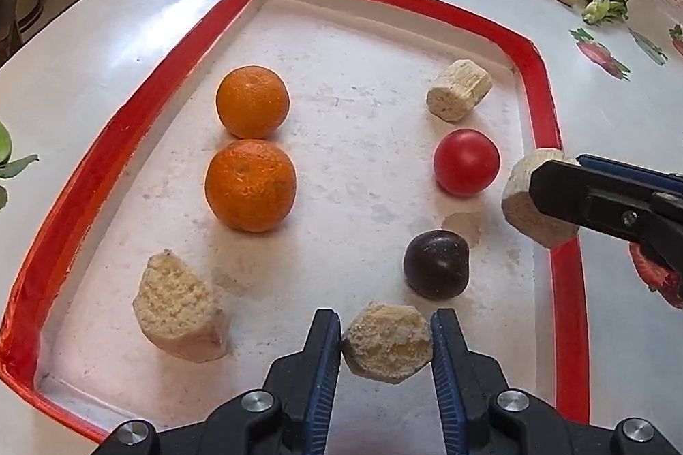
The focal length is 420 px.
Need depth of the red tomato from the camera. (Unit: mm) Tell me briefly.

192 mm.

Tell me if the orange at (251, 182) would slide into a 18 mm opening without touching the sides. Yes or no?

no

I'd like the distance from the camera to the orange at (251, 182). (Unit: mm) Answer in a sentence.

I'd say 147 mm.

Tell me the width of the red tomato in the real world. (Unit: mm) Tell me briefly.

Something like 31 mm.

